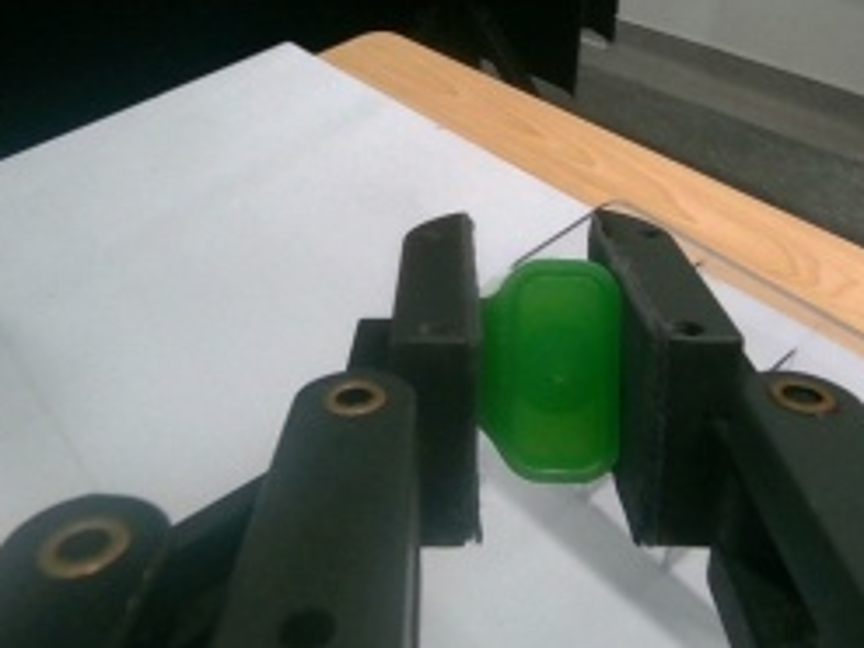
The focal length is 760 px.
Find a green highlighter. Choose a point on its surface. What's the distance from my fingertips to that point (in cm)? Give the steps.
Where the fingertips would meet: pixel (524, 278), depth ≈ 11.2 cm
Green highlighter: pixel (550, 383), depth ≈ 8.6 cm
Ahead = object depth - fingertip depth = 8.6 - 11.2 = -2.6 cm
Right of the fingertips ≈ 0.1 cm
Down from the fingertips ≈ 1.0 cm
Total distance = √(ahead² + right² + down²) = √((-2.6)² + 0.1² + 1.0²) = 2.8 cm
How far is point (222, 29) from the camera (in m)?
1.092
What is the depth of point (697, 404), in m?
0.074
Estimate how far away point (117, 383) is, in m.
0.377
